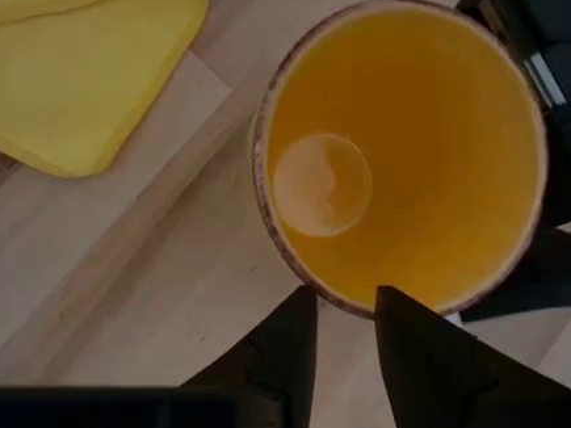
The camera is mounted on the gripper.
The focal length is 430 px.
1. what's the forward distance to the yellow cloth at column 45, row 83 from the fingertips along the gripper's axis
8.2 cm from the fingertips.
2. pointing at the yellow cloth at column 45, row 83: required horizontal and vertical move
11.7 cm to the left and 5.6 cm up.
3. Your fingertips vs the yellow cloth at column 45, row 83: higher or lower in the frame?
In the frame, the fingertips appear lower than the yellow cloth at column 45, row 83.
